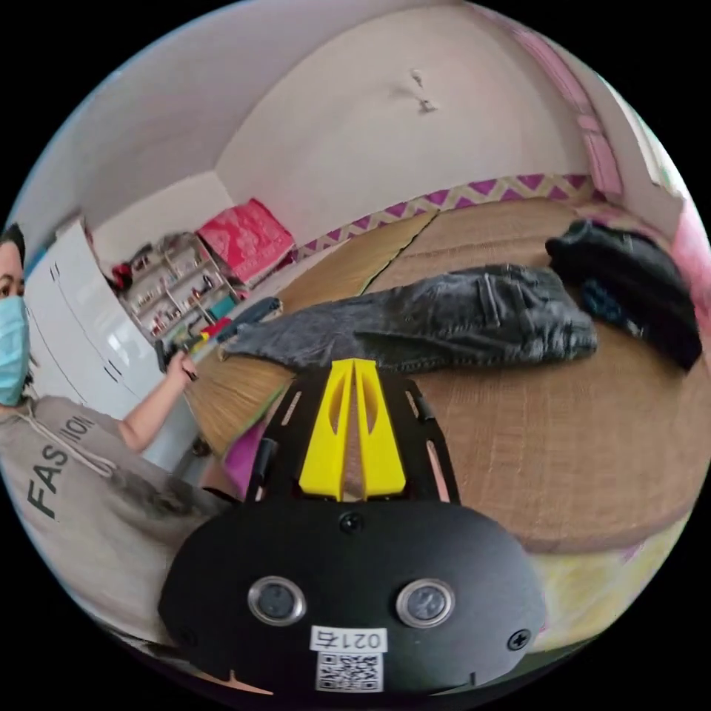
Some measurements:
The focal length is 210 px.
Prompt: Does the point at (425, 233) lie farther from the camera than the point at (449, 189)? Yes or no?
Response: No.

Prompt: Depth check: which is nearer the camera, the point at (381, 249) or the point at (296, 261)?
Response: point at (381, 249)

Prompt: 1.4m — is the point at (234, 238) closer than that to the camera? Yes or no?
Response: No.

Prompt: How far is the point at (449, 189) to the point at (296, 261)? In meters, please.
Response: 2.33

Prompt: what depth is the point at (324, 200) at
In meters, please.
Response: 2.04

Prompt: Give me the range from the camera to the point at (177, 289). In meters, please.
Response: 2.10

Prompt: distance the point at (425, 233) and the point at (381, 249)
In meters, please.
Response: 0.28

